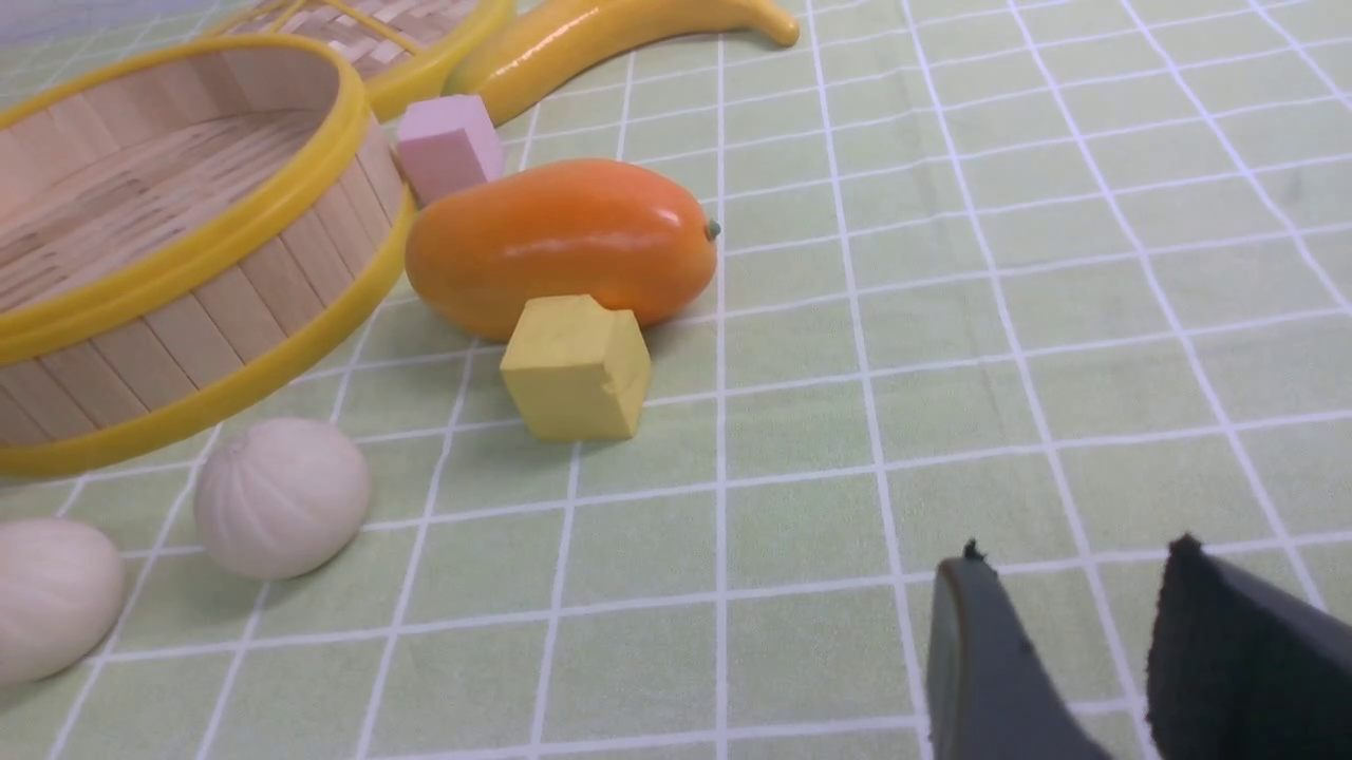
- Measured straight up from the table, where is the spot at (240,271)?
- about 5.0 centimeters
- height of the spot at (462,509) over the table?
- about 0.0 centimeters
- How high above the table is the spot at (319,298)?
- about 2.2 centimeters
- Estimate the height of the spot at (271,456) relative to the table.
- about 3.8 centimeters
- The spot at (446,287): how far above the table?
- about 3.3 centimeters
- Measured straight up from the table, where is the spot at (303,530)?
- about 2.2 centimeters
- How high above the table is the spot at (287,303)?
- about 2.8 centimeters
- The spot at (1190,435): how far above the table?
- about 0.0 centimeters
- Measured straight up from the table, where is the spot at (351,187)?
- about 4.8 centimeters
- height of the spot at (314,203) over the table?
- about 5.5 centimeters
